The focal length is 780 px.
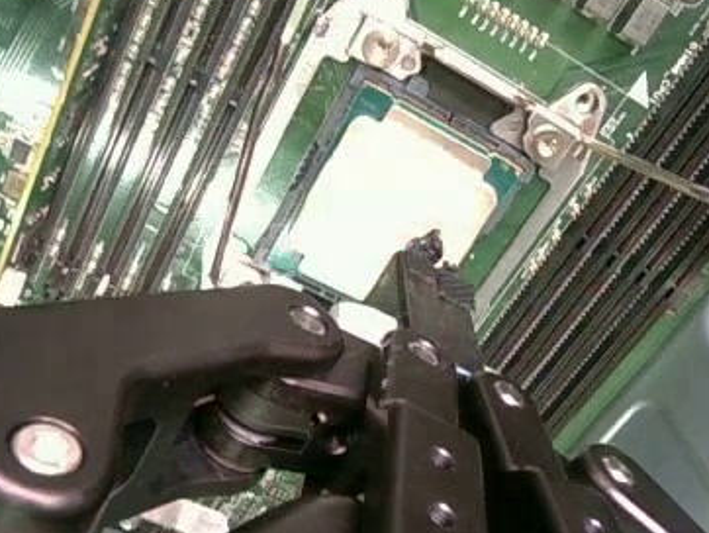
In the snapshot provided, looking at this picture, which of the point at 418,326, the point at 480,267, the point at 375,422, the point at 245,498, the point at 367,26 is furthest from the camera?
the point at 245,498

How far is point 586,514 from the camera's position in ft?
0.318

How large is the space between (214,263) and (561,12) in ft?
0.343

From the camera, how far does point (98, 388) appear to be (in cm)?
8.0

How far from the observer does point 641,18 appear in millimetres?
177

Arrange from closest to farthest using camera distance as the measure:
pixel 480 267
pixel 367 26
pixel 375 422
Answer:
pixel 375 422 → pixel 367 26 → pixel 480 267

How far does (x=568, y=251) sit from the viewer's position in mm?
207

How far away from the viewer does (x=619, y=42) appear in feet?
0.609

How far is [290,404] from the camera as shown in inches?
4.31

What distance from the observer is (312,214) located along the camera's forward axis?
19.6cm

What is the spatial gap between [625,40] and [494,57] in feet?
0.097

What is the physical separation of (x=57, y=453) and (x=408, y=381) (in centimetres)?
5.7

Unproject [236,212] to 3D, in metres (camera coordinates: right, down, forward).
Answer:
(-0.030, -0.013, 0.201)

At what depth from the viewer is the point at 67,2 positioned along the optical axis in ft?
0.593

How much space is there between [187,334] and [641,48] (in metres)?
0.139

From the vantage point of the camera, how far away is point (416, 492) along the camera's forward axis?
0.085 m

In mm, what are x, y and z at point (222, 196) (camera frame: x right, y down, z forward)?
(-33, -17, 199)

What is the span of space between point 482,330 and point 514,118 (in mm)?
60

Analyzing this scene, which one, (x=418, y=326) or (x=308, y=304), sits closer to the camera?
(x=308, y=304)

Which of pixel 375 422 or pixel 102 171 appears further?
pixel 102 171

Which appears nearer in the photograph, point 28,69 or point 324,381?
point 324,381

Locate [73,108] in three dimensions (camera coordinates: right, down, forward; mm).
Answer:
(-64, -35, 180)

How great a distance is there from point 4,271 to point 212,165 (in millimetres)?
57
